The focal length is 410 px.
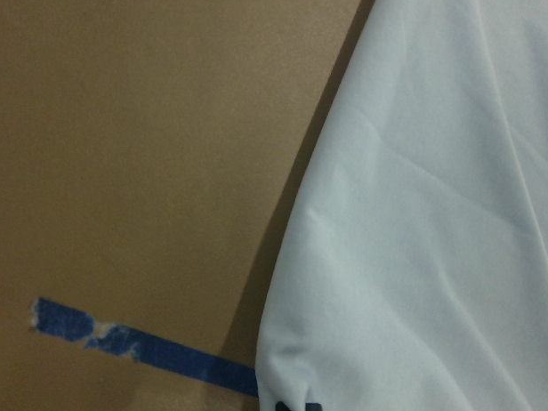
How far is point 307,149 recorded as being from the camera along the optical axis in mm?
174

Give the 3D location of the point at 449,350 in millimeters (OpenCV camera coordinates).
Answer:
(91, 75, 215)

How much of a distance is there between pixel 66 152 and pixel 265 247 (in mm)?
79

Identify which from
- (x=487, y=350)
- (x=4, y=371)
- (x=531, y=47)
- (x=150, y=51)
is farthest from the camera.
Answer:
(x=531, y=47)

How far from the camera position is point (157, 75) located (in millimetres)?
145

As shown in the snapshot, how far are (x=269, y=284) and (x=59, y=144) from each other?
91mm

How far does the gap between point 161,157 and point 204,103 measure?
0.086ft

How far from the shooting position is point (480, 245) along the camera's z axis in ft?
0.746

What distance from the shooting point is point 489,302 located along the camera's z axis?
9.10 inches

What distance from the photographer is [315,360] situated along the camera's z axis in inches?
6.39

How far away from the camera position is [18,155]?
125mm

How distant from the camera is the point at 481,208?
0.747ft

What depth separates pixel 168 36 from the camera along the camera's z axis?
0.480 feet

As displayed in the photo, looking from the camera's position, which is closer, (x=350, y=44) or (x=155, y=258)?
(x=155, y=258)

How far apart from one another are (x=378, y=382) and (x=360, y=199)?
0.082m

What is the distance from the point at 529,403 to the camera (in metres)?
0.250

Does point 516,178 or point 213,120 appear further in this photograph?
point 516,178

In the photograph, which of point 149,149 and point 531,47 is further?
point 531,47

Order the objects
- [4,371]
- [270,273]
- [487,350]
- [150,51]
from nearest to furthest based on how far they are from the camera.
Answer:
1. [4,371]
2. [150,51]
3. [270,273]
4. [487,350]

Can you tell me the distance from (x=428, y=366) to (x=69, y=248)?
0.174m

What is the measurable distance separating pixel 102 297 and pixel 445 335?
16.8 cm

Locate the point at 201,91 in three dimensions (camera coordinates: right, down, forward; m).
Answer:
(-0.027, -0.042, 0.152)

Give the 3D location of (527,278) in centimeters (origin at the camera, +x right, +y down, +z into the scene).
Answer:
(15.2, 4.4, 24.9)
